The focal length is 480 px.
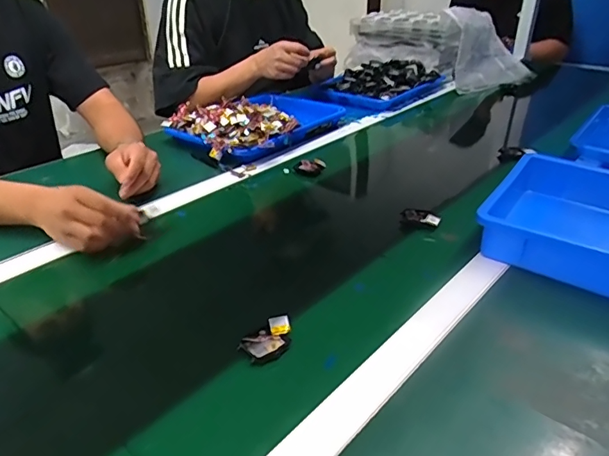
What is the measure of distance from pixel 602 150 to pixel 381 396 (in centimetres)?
57.4

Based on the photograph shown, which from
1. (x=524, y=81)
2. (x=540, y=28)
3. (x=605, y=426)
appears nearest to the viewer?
(x=605, y=426)

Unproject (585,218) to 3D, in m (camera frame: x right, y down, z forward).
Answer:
(0.426, -0.015, 0.733)

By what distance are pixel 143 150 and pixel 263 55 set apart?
19.18 inches

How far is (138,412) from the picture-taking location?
115.6 cm

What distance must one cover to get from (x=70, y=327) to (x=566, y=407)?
1035 mm

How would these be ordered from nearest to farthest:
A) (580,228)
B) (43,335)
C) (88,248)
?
(88,248) < (580,228) < (43,335)

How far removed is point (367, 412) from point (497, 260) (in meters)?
0.26

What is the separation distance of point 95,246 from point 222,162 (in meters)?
0.31

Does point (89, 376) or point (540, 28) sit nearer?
point (89, 376)

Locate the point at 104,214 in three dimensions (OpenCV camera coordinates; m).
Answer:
(-0.249, -0.016, 0.603)

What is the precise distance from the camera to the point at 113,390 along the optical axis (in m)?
1.15

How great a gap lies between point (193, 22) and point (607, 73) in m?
1.47

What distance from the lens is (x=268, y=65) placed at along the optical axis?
3.677 feet

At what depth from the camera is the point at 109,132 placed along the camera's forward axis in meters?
0.90

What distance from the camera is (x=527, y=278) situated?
58.6 centimetres

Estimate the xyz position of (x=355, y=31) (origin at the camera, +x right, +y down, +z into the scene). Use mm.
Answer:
(152, -588, 1442)

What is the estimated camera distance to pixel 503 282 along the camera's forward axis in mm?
583

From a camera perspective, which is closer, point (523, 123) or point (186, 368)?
point (186, 368)

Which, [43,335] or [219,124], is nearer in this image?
[219,124]

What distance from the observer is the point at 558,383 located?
1.468 ft

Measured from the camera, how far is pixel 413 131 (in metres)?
1.49

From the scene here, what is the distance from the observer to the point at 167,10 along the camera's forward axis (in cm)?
111.8
